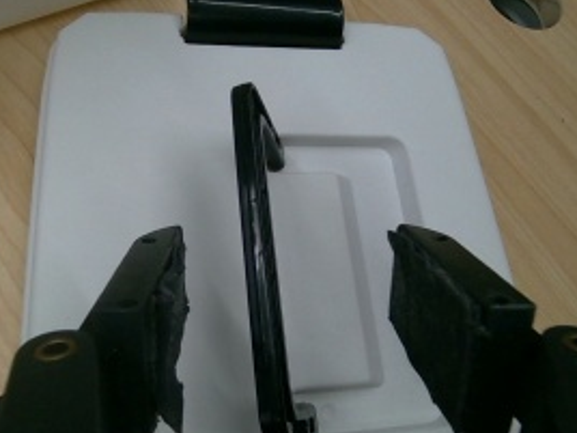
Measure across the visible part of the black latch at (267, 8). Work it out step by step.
Physical span: about 6.5 cm
Edge pixels: (187, 5), (344, 11)
Apparent span = sqrt((344 - 187)^2 + (11 - 5)^2) = 157 px
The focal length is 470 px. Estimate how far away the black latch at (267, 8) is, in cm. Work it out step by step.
Depth = focal length * physical span / apparent span = 470 * 6.5 / 157 = 19.5 cm
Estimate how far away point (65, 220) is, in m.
0.16
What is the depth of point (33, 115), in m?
0.20
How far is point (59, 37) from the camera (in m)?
0.19
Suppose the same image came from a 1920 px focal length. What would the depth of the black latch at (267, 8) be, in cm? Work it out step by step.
Depth = focal length * physical span / apparent span = 1920 * 6.5 / 157 = 79.5 cm
